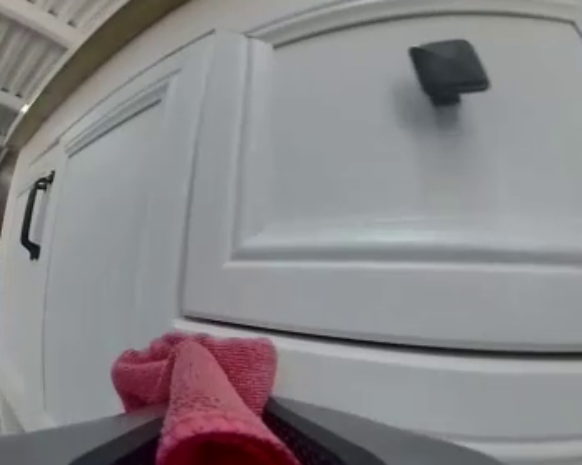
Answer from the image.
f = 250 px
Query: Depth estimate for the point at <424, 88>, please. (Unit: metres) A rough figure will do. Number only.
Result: 0.11
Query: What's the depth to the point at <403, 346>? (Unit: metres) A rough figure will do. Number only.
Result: 0.10
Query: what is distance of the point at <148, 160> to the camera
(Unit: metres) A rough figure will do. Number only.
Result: 0.18
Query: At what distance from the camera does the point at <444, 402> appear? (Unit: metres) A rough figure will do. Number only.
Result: 0.08
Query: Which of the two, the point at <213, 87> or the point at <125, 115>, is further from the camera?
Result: point at <125, 115>
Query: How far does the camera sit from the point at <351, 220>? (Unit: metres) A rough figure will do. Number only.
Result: 0.12
